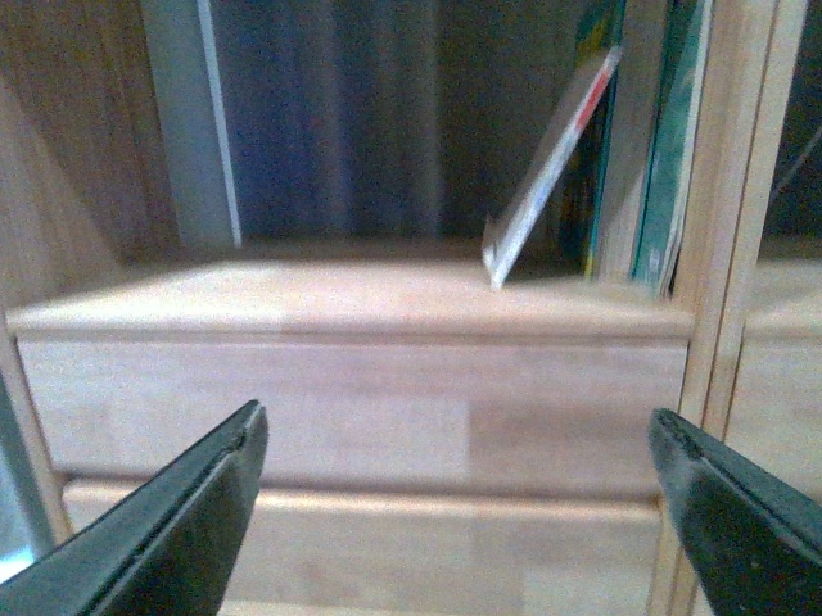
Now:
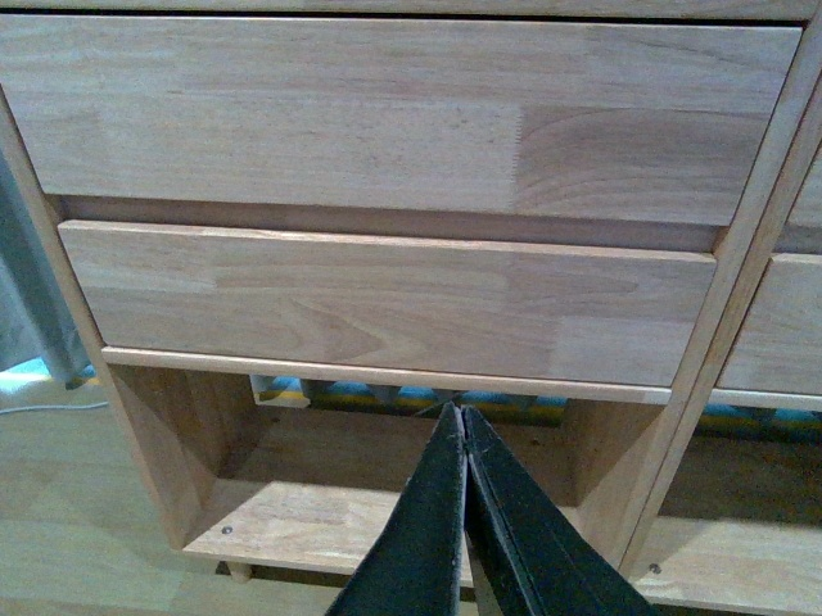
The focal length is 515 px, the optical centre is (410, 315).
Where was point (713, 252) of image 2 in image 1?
[657, 508]
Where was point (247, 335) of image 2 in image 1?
[231, 585]
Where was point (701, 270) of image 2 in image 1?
[647, 525]
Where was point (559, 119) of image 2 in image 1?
[500, 411]
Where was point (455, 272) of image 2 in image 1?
[423, 531]
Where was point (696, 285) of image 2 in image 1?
[646, 537]
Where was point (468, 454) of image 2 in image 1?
on the gripper
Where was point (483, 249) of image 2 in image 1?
[446, 512]
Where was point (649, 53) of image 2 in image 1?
[567, 363]
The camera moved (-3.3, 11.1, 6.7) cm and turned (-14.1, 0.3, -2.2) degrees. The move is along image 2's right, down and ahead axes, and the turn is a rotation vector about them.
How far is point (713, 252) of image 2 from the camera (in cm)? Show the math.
Match in image 1: (657, 508)
Lens distortion: small
Corrected for the turn = (657, 508) rotated by (14.1, -0.3, 2.2) degrees = (634, 381)
Shift in y = 381 − 252 = 129 px
Pixels from centre = 381 − 315 = 66 px
Depth = (focal length × move down − pixels from centre × move ahead) / shift = (515 × 11.1 − 66 × 6.7) / 129 = (5716.5 − 442.2) / 129 = 5274.3 / 129 = 40.9 cm
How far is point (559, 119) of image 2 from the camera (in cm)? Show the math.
Match in image 1: (500, 411)
Lens distortion: small
Corrected for the turn = (500, 411) rotated by (14.1, -0.3, 2.2) degrees = (495, 286)
Shift in y = 286 − 119 = 167 px
Pixels from centre = 286 − 315 = -29 px
Depth = (focal length × move down − pixels from centre × move ahead) / shift = (515 × 11.1 − (-29) × 6.7) / 167 = (5716.5 − (-194.3)) / 167 = 5910.8 / 167 = 35.4 cm
